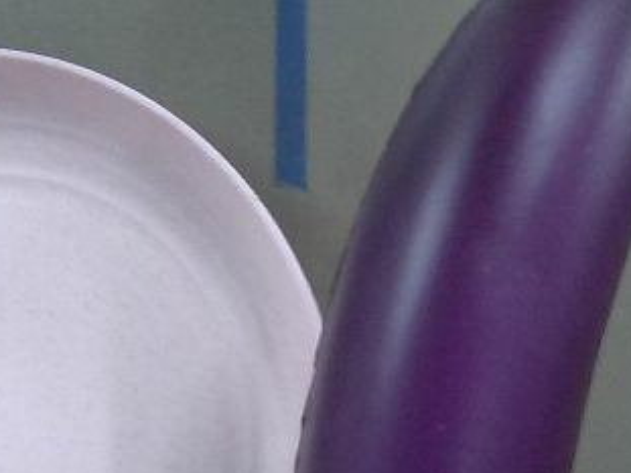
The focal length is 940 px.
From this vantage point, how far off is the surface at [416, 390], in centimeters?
About 12.0 cm from the camera.
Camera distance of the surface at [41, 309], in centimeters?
It's roughly 29.4 cm from the lens.
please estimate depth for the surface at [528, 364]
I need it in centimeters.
About 12.0 cm.
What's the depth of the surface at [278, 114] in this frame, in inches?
I'd estimate 11.7 in.
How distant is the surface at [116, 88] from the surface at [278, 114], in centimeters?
It comes to 5.0 cm.
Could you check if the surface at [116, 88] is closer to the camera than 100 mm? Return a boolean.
False
